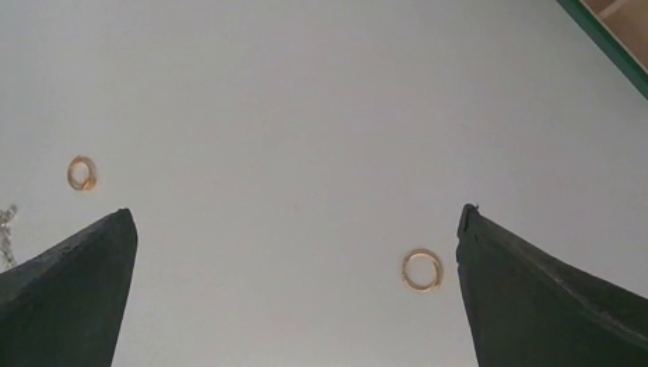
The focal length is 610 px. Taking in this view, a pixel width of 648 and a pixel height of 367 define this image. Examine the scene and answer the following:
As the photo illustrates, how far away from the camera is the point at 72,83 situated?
40.9 centimetres

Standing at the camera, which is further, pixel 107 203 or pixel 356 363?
pixel 107 203

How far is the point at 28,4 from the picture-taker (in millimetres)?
421

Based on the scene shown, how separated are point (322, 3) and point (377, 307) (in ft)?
0.581

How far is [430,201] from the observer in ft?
1.088

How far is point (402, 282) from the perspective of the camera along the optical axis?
337 millimetres

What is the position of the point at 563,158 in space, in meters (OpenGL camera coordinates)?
(0.121, 0.013, -0.310)

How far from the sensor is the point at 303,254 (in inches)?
14.00

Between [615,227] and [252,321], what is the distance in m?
0.207

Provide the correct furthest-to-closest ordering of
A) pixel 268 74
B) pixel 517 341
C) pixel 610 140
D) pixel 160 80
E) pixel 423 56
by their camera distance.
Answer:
pixel 160 80 > pixel 268 74 > pixel 423 56 > pixel 610 140 > pixel 517 341

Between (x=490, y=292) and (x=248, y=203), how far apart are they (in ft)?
0.831

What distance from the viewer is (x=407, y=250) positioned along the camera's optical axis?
1.103 feet

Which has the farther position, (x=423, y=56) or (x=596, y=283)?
(x=423, y=56)

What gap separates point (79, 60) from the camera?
0.407 metres

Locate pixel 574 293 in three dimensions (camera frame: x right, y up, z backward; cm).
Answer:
(3.9, -1.7, -9.7)

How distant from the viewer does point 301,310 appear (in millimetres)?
357

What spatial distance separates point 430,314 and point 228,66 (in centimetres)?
18.8

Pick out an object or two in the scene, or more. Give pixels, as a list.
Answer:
- chain [0,233]
